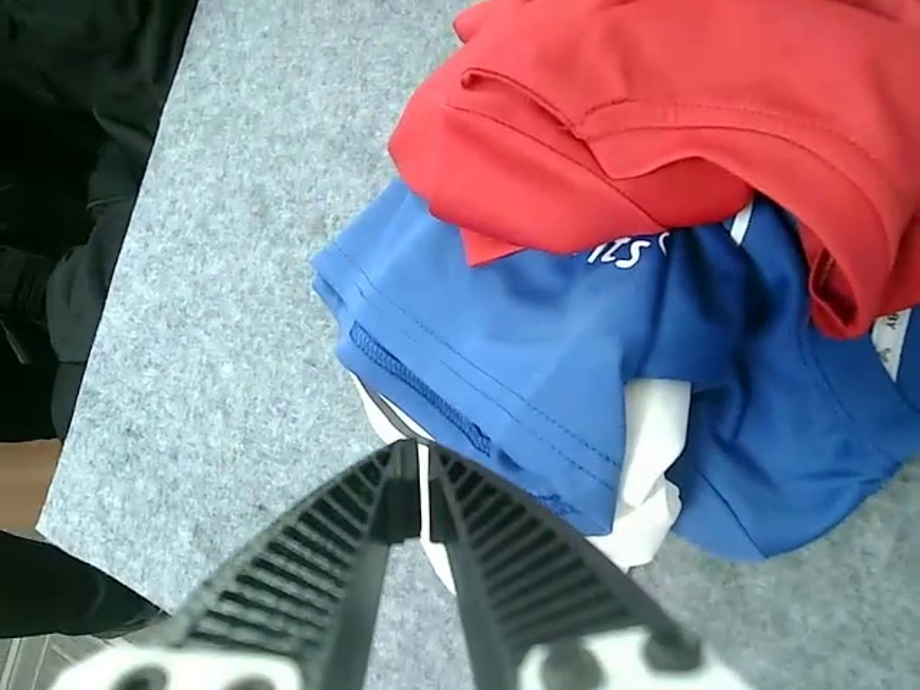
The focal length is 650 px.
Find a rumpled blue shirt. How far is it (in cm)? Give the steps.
Location: (548, 360)
Opposite edges: (608, 531), (622, 240)
Size in the image = sqrt((622 - 608)^2 + (531 - 240)^2) = 291 px
True size ≈ 10.0 cm
Depth = focal length * true size / size in the image = 650 * 10.0 / 291 = 22.3 cm
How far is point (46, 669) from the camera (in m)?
1.297
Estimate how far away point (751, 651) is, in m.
0.251
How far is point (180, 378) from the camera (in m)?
0.381
